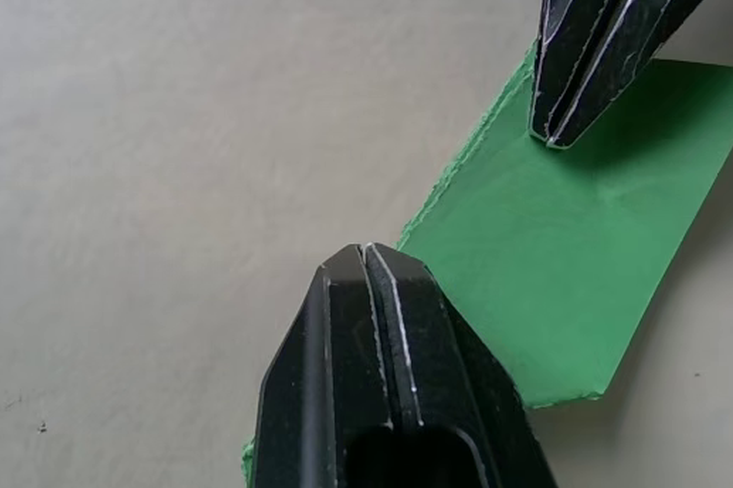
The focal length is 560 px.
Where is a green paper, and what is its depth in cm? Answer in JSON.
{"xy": [549, 244], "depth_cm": 10.8}
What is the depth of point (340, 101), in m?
0.12
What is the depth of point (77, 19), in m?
0.13
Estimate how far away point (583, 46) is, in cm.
11.0
